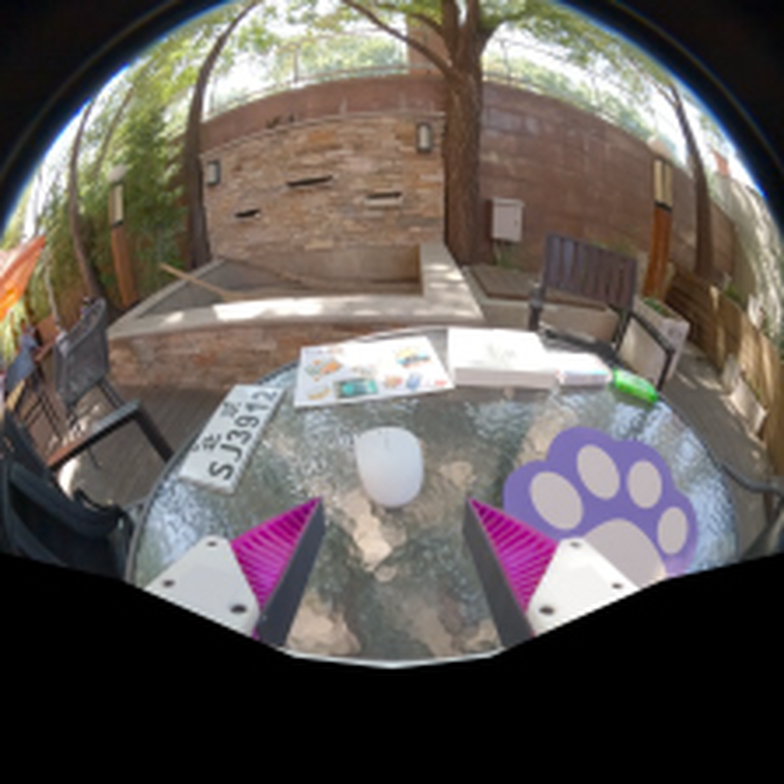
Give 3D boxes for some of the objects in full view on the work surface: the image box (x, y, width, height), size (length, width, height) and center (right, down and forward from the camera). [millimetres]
white computer mouse: [354, 427, 70, 81]; [84, 56, 38]; [-4, 68, 281] mm

